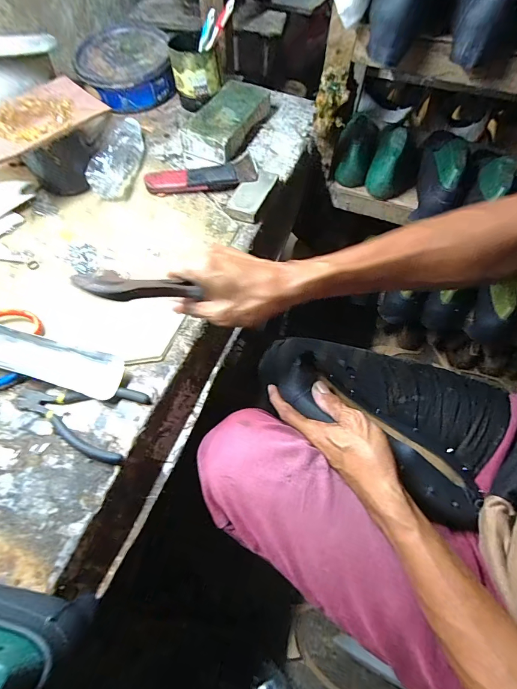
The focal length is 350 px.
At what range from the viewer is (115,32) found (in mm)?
708

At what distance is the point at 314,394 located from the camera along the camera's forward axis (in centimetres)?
41.9

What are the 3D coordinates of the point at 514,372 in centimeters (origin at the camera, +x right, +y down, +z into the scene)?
(72.4, 8.0, 96.8)

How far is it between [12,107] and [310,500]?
0.668 meters

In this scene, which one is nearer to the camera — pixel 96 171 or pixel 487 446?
pixel 487 446

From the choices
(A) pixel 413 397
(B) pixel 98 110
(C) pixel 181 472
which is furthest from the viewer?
(C) pixel 181 472

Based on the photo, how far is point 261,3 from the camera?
0.885 meters

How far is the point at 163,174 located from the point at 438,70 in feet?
1.430

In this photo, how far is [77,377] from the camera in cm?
39.0

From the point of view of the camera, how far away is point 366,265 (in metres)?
0.333

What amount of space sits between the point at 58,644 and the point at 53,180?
59.5 centimetres

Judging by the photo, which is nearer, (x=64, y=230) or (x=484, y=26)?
(x=484, y=26)

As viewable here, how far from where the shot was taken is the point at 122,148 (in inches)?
22.67

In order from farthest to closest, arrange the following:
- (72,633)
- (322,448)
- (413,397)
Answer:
(413,397) > (322,448) > (72,633)

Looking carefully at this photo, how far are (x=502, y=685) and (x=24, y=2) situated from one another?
4.012 ft

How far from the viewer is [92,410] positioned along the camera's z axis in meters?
0.391

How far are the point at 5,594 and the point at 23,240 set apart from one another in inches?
17.84

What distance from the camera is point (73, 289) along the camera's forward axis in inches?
18.59

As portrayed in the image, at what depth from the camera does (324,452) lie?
15.05 inches

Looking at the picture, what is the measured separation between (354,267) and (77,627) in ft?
1.250

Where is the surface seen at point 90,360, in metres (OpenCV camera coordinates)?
(-0.192, 0.019, 0.398)

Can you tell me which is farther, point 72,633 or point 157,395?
point 157,395

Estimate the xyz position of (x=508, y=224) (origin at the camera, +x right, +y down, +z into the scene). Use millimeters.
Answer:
(225, -107, 312)
